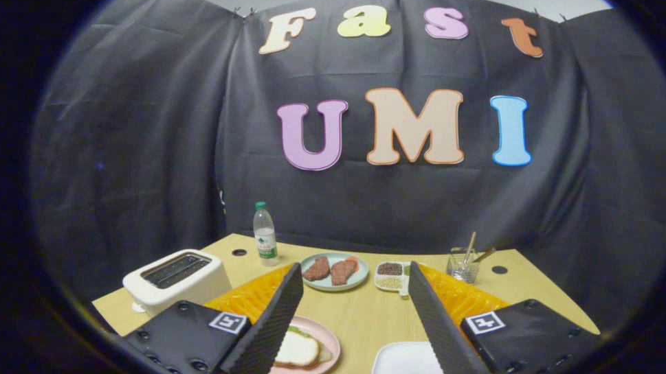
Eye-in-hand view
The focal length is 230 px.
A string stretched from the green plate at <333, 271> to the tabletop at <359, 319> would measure 21 cm.
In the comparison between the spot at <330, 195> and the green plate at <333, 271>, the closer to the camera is the green plate at <333, 271>.
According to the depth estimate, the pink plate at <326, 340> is 32 cm from the camera.
